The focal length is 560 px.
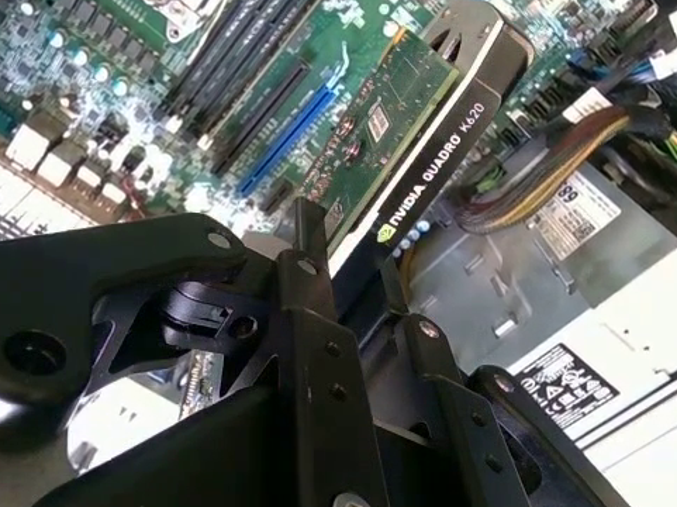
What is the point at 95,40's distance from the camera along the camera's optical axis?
1.030 ft

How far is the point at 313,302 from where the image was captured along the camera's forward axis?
108 millimetres

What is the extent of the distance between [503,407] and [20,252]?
91 millimetres

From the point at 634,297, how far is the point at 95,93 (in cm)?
31.1

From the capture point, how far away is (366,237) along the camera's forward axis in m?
0.150

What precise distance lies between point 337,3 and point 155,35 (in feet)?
0.344

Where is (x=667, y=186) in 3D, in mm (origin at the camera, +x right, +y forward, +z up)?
(187, 323, 38)

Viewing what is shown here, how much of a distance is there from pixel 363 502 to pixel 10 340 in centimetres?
4.7

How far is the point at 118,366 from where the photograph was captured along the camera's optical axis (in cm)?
10.1

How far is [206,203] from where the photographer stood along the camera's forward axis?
371 millimetres

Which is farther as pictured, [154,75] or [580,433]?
[154,75]

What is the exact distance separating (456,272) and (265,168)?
0.138 metres

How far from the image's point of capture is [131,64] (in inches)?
12.67

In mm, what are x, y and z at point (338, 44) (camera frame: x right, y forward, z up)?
(0, 325, 121)

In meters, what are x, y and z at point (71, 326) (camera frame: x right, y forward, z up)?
(-0.035, 0.072, -0.010)

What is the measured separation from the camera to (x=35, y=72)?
32.2 cm

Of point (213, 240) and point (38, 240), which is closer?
point (38, 240)

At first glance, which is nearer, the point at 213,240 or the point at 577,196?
the point at 213,240

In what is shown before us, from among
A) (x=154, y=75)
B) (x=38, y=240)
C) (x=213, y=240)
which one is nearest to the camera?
(x=38, y=240)

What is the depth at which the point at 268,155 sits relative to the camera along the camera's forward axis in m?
0.356

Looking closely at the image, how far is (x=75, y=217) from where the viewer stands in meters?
0.328

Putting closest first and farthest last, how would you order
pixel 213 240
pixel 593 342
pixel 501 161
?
pixel 213 240 → pixel 593 342 → pixel 501 161
